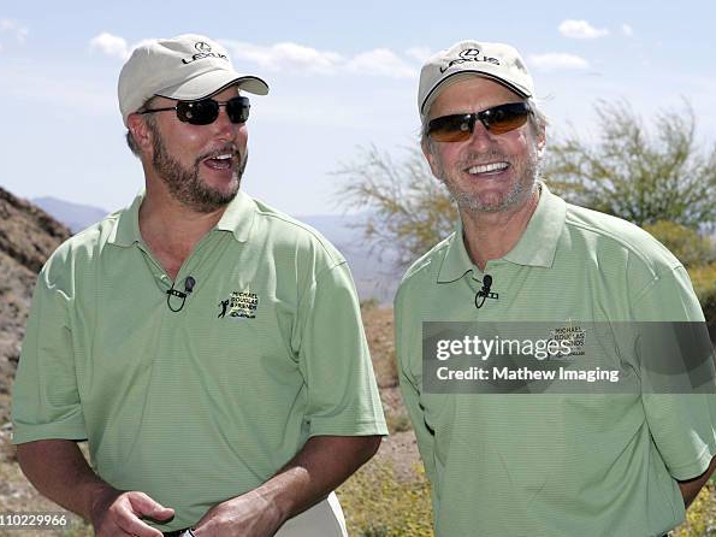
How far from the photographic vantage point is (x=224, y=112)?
3855mm

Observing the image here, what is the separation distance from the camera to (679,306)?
323cm

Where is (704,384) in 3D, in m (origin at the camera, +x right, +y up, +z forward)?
(1.08, -0.36, 3.42)

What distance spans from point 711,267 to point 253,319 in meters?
15.1

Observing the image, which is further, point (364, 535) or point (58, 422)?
point (364, 535)

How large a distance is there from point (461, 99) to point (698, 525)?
4.05 meters

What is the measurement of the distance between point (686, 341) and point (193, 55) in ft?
6.30

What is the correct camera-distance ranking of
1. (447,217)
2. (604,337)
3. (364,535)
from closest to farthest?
(604,337), (364,535), (447,217)

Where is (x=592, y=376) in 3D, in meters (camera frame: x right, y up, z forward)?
(0.71, -0.33, 3.31)

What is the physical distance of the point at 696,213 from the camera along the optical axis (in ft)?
71.1

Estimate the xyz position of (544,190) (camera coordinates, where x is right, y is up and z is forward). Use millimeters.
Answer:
(618, 257, 3624)

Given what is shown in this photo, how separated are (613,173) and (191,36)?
57.8 ft

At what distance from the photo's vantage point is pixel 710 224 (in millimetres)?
21652

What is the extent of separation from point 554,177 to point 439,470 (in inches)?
660

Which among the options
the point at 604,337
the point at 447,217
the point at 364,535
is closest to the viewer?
the point at 604,337

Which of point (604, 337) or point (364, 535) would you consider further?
point (364, 535)

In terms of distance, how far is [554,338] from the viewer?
11.1 ft

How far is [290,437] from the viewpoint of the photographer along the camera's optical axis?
11.8 ft

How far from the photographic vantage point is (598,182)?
20.5 metres

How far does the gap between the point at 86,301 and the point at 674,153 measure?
1909 cm

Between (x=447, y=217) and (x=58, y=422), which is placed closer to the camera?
(x=58, y=422)

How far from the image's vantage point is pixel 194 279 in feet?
12.0

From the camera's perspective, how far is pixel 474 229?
3.63 metres
